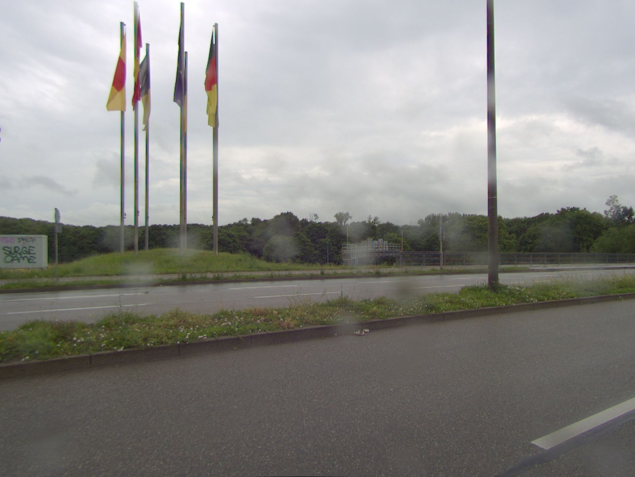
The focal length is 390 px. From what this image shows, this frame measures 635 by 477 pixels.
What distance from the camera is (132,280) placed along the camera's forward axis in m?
16.2

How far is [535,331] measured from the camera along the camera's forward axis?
6584 mm

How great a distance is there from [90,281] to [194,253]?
46.8 feet

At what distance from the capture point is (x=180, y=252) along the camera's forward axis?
2923 cm

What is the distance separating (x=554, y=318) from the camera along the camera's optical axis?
7693mm

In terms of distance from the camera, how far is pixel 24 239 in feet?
66.1

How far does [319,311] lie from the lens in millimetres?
6789

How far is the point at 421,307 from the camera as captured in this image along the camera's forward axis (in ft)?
24.8

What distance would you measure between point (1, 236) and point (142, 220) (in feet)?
51.8

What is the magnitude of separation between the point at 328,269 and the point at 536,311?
45.3 ft

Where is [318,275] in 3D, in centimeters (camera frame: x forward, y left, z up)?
(2075, -2, -188)

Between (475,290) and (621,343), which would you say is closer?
(621,343)

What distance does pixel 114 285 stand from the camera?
15915mm

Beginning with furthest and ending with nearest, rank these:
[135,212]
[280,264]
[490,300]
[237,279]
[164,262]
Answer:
[135,212] → [280,264] → [164,262] → [237,279] → [490,300]

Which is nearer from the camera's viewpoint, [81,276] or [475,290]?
[475,290]

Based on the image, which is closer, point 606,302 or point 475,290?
point 475,290

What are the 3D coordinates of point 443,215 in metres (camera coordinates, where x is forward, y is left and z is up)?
(26.21, -8.29, 1.47)

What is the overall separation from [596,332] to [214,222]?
2948 centimetres

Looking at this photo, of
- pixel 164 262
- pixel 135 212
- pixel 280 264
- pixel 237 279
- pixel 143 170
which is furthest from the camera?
pixel 143 170

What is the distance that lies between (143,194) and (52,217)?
21.0 m

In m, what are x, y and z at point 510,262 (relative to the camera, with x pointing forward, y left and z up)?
(29.75, -14.38, -1.70)

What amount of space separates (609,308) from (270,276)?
44.9 feet

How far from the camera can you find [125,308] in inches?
233
